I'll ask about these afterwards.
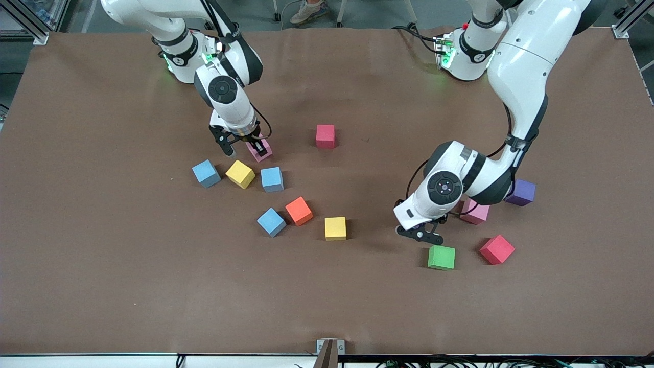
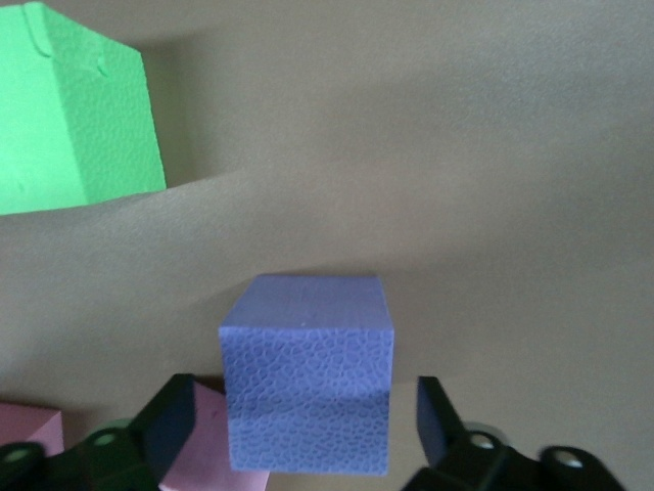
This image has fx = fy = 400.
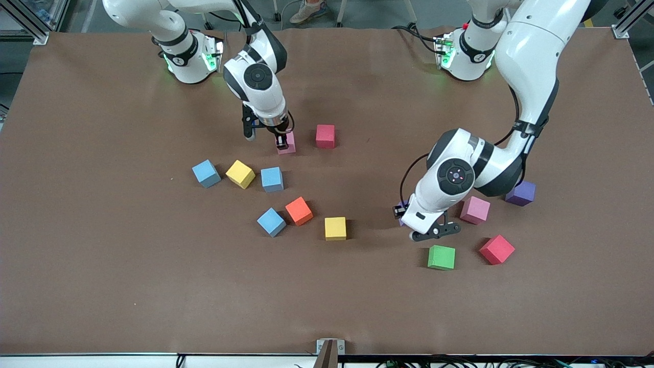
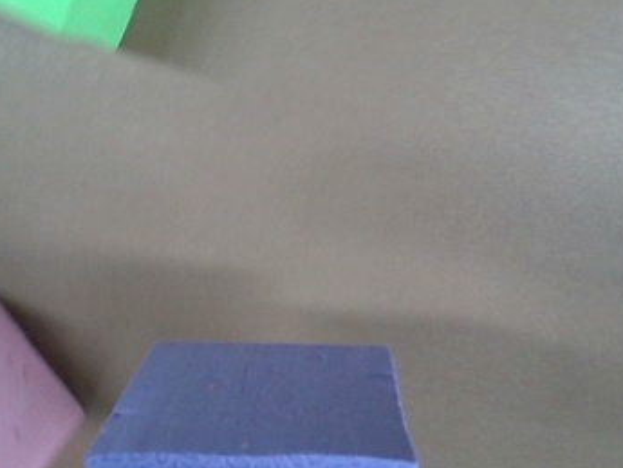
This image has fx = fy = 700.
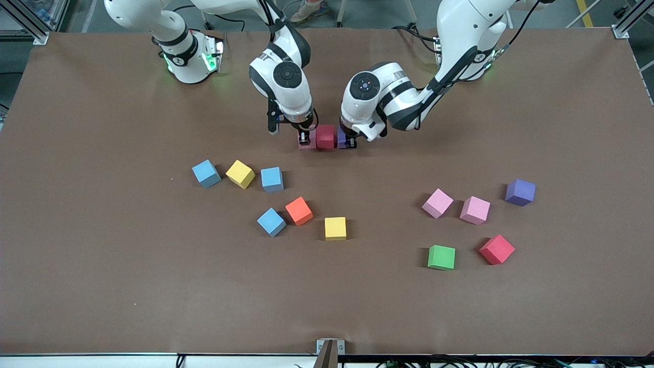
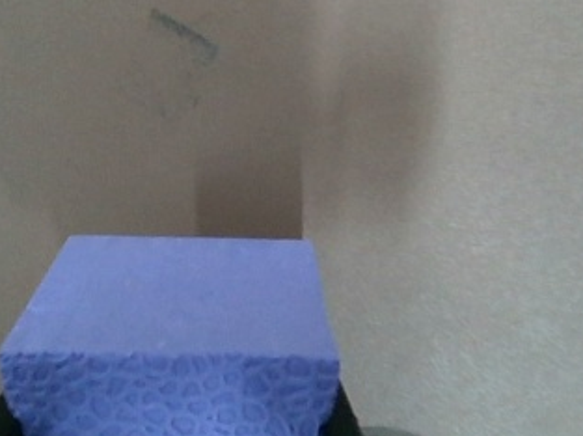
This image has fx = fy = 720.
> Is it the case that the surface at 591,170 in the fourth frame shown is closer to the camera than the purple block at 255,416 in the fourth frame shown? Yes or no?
no
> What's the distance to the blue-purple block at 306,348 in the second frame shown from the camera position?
134 millimeters
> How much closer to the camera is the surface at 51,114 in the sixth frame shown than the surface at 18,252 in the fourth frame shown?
61 millimeters
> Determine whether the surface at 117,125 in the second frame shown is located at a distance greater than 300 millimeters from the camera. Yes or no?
no
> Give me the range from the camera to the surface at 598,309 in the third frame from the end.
255 millimeters
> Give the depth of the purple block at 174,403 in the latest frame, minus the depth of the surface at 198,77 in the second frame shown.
-44 millimeters
